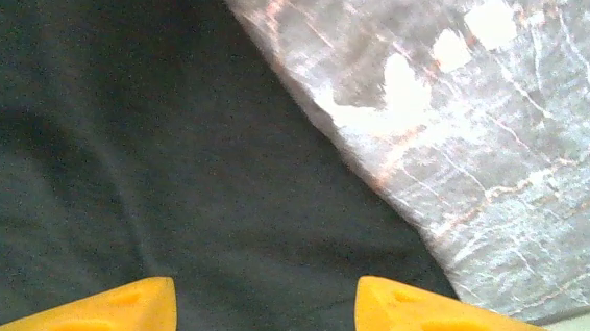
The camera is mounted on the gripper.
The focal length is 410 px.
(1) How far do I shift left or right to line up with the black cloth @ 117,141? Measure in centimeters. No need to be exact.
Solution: left by 5 centimeters
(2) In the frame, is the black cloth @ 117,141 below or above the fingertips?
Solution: above
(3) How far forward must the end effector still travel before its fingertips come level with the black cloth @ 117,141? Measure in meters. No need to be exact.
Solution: about 0.06 meters
